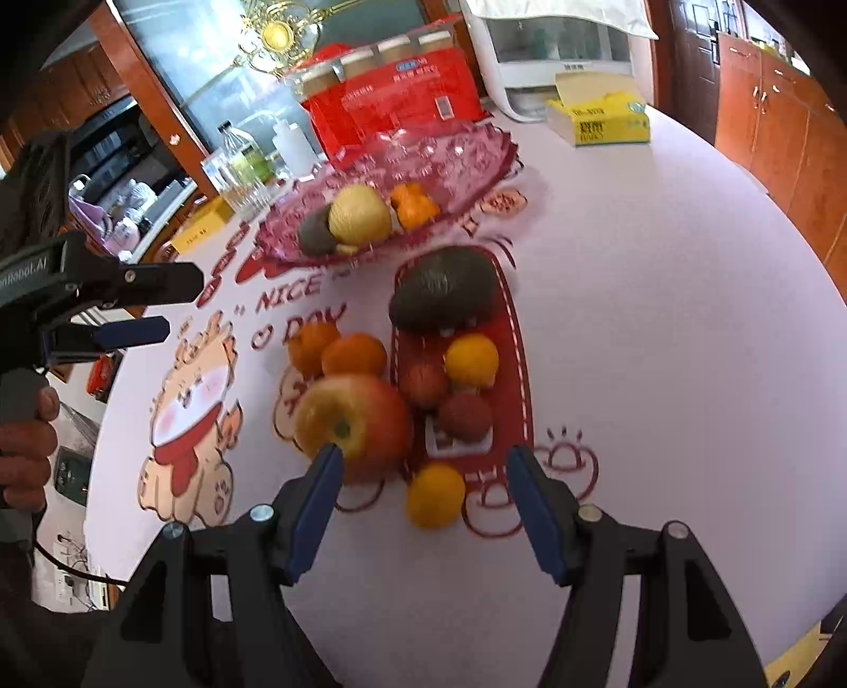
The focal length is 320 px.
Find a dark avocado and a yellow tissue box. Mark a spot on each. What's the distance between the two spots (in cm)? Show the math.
Dark avocado: at (442, 291), depth ≈ 20.1 cm
Yellow tissue box: at (598, 125), depth ≈ 29.3 cm
Offset across the image ≈ 34.8 cm
Depth offset = 29.3 - 20.1 = 9.2 cm
Total distance = √(offset across the image² + depth offset²) = √(34.8² + 9.2²) = 36.0 cm
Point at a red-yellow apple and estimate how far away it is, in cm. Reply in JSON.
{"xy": [352, 421], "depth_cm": 16.3}
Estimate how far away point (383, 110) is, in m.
0.40
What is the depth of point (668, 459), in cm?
14.7
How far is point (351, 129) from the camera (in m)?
0.42
